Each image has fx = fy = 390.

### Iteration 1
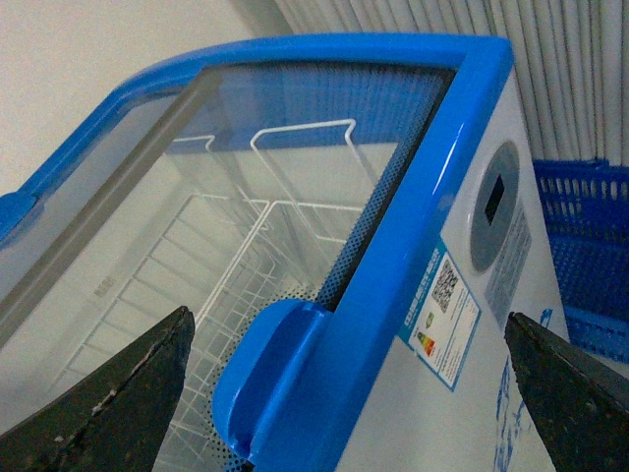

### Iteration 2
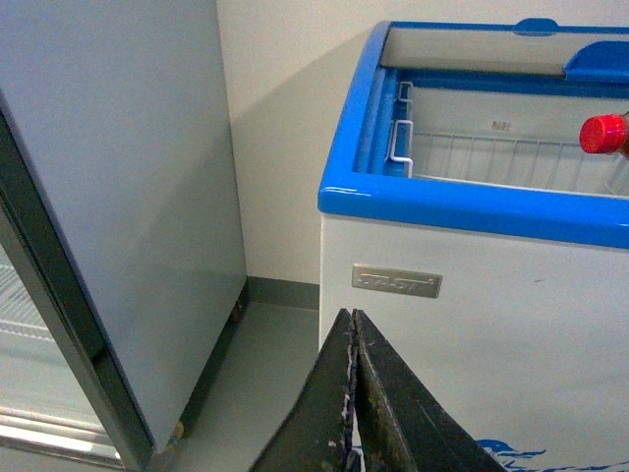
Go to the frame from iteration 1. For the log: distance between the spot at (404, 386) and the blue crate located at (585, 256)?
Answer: 84.9 centimeters
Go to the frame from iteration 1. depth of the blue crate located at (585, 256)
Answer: 86.0 centimeters
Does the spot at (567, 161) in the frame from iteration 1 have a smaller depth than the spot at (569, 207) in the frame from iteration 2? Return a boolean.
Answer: false
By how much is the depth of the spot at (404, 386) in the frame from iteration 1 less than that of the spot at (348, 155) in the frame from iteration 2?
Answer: 9.9 centimeters
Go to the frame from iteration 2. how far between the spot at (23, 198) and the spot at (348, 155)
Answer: 34.0 centimeters
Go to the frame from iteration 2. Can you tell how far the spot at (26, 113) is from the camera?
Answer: 39.1 centimeters
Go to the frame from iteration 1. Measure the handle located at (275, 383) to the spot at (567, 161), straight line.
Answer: 79.6 centimeters
